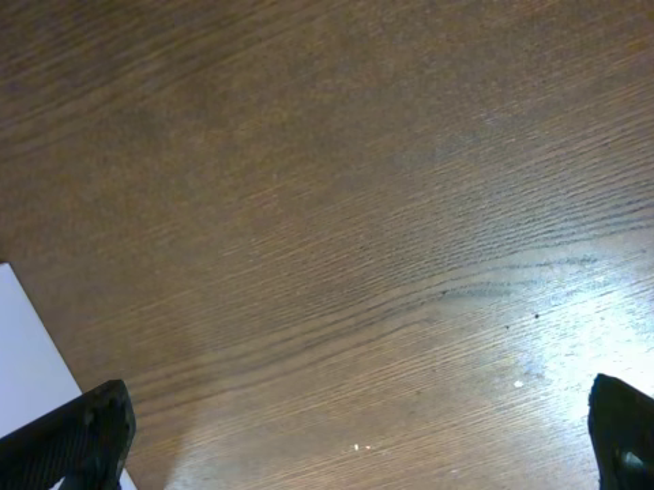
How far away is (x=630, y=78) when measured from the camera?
0.694 feet

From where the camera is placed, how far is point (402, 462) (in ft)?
0.921

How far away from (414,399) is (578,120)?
0.181 m

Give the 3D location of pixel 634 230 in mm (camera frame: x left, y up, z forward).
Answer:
(-168, 8, 232)

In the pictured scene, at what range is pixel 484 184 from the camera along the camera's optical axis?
22.9 centimetres

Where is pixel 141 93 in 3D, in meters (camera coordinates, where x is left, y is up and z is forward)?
(0.092, 0.076, 0.223)

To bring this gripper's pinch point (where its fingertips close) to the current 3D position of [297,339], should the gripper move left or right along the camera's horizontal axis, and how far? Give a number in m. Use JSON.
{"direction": "left", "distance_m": 0.020}

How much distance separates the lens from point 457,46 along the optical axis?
8.31 inches

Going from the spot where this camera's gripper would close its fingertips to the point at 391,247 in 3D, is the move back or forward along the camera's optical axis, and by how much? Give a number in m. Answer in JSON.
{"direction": "forward", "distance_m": 0.146}

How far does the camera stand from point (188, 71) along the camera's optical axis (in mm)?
219

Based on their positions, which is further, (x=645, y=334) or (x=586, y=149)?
(x=645, y=334)

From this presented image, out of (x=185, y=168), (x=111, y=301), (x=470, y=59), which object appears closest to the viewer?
(x=470, y=59)

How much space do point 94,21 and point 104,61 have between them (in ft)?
0.060

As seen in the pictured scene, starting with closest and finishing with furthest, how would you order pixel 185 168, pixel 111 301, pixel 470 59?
pixel 470 59
pixel 185 168
pixel 111 301

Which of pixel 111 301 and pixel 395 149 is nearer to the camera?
pixel 395 149

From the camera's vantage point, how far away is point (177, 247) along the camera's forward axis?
0.245 meters

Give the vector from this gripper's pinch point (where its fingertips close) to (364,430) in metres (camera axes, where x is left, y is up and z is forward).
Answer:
(-0.020, -0.081, 0.180)

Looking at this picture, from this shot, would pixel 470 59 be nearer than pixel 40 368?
Yes

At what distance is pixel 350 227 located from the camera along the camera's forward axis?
23.8 cm

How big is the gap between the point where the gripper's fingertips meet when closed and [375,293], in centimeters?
15.5

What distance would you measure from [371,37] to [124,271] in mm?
181

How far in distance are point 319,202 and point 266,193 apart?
0.093ft

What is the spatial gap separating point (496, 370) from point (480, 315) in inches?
1.53

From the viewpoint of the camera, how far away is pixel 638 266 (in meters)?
0.238

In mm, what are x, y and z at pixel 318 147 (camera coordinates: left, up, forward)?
(4, 50, 227)

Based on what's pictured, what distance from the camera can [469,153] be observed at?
0.737ft

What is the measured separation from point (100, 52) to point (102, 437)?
0.650 feet
